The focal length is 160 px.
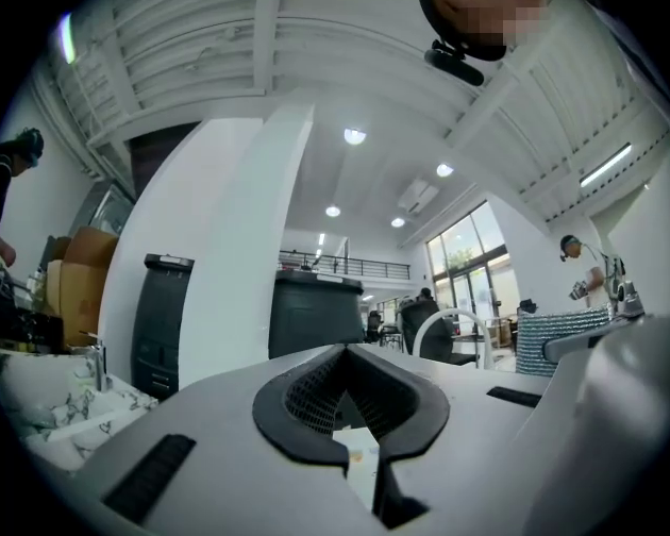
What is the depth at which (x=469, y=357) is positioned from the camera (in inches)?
39.64

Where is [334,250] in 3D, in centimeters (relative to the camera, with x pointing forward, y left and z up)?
(683.0, 2.4, 75.1)

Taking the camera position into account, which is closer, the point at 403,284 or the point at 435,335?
the point at 435,335

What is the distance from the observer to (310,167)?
483.2 cm

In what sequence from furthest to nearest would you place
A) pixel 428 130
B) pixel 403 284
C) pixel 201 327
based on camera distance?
1. pixel 403 284
2. pixel 428 130
3. pixel 201 327

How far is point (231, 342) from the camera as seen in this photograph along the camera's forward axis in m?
0.34

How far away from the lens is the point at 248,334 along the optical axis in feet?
1.19

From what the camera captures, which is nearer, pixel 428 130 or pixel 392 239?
pixel 428 130

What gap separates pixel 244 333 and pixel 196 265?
0.798 feet

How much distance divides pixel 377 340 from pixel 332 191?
202.35 inches

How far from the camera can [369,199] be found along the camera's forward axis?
18.492 ft

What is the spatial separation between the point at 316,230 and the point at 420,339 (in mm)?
6725

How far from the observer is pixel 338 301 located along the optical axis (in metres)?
0.81

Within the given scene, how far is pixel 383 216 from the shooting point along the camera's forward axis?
6.27 metres

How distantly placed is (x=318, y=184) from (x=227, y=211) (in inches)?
222.63

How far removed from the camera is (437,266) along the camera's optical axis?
226.23 inches

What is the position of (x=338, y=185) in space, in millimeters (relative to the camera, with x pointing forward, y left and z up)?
(5244, -116, 2881)

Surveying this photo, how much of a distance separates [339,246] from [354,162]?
133.42 inches

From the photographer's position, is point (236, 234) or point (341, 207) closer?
point (236, 234)

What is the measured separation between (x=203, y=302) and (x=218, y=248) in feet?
0.52

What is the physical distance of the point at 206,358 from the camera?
31.2 centimetres

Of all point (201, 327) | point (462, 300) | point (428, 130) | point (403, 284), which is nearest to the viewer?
point (201, 327)

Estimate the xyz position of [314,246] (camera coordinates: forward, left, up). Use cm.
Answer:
(666.4, 86.9, 91.3)
